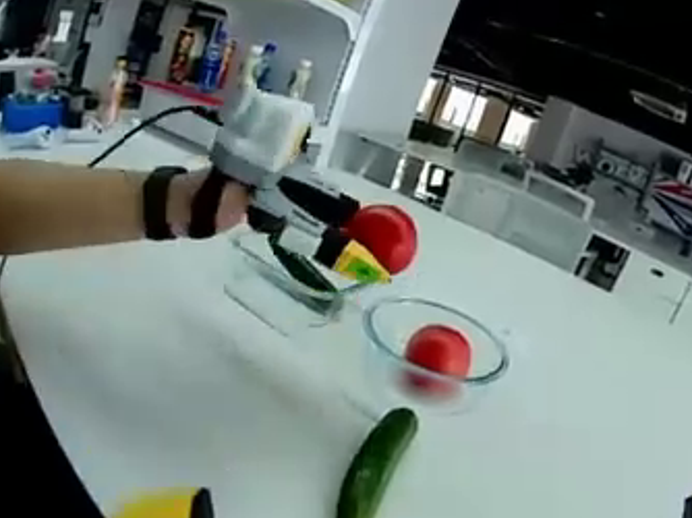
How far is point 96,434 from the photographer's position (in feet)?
0.987

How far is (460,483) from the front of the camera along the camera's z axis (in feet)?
1.127

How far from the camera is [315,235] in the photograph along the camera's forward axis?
348 millimetres

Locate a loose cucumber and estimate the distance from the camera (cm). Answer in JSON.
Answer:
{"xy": [376, 475], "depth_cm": 30.6}

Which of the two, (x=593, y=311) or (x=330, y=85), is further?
(x=330, y=85)

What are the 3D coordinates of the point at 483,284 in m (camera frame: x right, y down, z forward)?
(0.271, 0.050, 0.831)

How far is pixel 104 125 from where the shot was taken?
1.309m

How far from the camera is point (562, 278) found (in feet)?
3.425

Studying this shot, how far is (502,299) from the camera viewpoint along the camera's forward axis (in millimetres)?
781

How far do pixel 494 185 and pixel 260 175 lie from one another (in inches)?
43.53

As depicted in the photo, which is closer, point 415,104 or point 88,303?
point 88,303

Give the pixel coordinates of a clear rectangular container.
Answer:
[264,289]

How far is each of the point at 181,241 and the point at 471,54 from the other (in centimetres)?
633.4

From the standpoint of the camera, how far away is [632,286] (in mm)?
1995

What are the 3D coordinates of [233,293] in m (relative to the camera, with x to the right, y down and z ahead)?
(-0.153, 0.043, 0.572)

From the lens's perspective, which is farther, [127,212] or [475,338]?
[475,338]

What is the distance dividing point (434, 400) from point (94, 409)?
0.350 m

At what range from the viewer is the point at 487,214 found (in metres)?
1.305

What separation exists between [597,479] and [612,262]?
93.01 inches

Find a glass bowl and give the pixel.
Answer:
(487,353)
